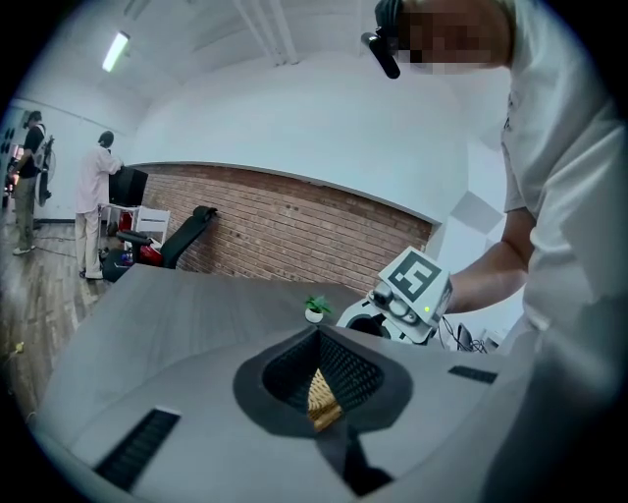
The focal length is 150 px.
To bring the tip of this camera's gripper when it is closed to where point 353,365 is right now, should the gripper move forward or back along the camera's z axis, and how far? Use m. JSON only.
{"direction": "back", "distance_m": 0.042}

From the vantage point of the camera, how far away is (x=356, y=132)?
3.073 ft

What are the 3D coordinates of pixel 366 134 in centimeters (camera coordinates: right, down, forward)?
(39.5, -89.8, 92.6)

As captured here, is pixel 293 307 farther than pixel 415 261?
Yes

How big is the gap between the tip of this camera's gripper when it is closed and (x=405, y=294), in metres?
0.113

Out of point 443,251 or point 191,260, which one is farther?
point 191,260

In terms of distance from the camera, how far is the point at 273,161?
3.448 ft

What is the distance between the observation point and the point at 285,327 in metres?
0.436

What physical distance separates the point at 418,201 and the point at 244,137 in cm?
155.0

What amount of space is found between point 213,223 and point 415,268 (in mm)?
1681

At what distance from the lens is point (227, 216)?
51.35 inches

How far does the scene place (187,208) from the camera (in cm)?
139.3

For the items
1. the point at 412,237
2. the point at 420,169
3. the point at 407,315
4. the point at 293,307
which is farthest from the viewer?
the point at 412,237

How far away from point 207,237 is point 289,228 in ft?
3.057

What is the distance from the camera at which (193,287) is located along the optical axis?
44.7 centimetres

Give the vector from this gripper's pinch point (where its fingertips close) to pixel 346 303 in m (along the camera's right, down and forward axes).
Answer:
(0.169, 0.232, 0.672)

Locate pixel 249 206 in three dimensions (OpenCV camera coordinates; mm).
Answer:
(-594, -408, 1261)

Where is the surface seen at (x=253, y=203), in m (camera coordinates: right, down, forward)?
(-0.554, -0.432, 1.253)

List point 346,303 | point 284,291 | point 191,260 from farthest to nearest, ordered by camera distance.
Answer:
point 191,260 > point 346,303 > point 284,291

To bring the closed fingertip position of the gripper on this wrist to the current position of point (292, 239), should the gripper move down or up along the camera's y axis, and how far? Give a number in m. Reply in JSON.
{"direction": "up", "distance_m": 0.155}

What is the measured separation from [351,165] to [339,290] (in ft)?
2.901

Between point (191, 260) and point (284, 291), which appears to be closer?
point (284, 291)

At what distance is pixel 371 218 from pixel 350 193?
261 millimetres

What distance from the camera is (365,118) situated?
0.915m

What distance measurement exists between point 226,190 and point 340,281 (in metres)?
1.396

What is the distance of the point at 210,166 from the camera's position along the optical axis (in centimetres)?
131.1

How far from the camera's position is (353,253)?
1149mm
